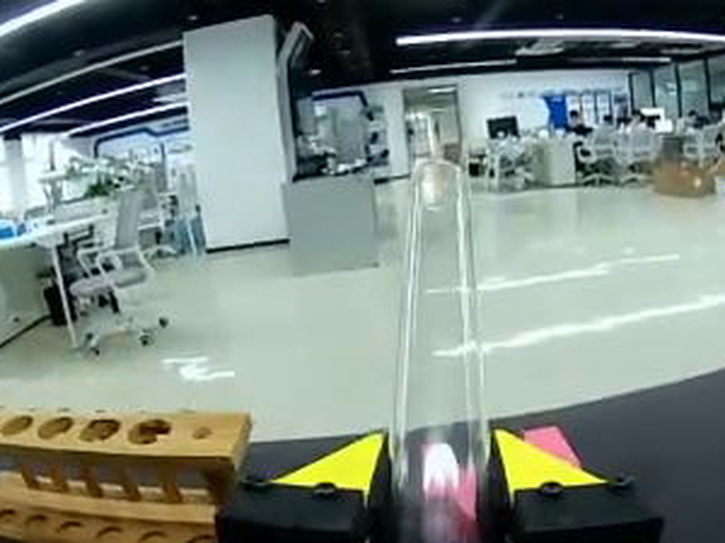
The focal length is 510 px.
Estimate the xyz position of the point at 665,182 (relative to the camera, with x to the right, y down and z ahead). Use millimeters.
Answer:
(3351, -1000, 4920)

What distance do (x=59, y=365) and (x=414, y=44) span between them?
4.486 metres

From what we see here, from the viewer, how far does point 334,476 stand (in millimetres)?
91

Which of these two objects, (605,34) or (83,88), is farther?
(83,88)

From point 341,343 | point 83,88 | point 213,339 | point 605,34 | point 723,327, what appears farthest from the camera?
point 83,88

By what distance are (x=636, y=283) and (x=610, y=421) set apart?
2.895m

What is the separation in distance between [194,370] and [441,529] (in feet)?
8.572

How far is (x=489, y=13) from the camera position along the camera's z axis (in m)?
4.838

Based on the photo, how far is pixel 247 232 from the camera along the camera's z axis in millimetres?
5157

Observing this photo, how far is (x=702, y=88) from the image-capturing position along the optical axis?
4.729 m

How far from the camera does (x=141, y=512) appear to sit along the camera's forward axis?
0.253m

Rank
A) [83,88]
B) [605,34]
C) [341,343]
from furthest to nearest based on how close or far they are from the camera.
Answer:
[83,88]
[605,34]
[341,343]

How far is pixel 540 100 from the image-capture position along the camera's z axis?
5.035 metres

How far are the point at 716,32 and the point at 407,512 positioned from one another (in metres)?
6.699

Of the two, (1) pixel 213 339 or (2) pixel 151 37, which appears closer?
(1) pixel 213 339

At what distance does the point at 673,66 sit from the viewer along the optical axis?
4.758 meters

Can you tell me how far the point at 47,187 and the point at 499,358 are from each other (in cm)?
420.7

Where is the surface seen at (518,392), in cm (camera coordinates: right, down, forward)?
(59.4, 47.7, 188.6)

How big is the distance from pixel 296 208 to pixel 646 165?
12.882 feet

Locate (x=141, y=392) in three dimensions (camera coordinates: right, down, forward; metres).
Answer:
(-1.109, 0.591, 2.316)

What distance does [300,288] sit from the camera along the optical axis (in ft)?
12.179

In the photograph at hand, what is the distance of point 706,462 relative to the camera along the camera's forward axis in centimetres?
23.4
